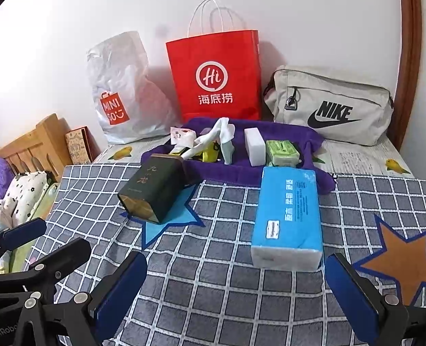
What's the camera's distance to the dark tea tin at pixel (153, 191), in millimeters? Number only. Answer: 333
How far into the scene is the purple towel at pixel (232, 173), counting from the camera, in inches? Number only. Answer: 15
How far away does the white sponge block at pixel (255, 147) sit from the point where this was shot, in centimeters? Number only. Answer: 40
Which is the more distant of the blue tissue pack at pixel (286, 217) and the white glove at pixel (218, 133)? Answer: white glove
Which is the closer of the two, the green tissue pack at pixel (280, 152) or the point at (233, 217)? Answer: point at (233, 217)
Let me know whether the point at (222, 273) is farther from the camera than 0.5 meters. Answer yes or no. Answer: no
